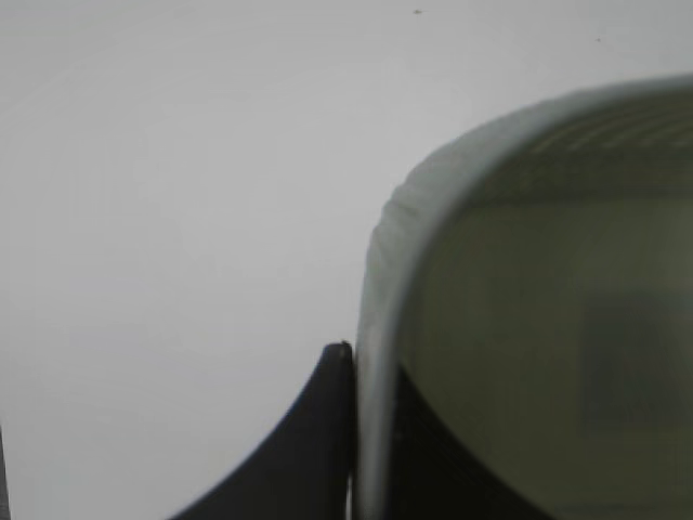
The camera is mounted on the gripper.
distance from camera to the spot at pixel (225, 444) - 29.6 cm
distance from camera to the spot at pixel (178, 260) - 29.5 cm
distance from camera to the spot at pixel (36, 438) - 32.3 cm
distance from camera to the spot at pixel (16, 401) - 32.4 cm
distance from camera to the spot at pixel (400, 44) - 26.0 cm
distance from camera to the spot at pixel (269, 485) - 6.8 cm
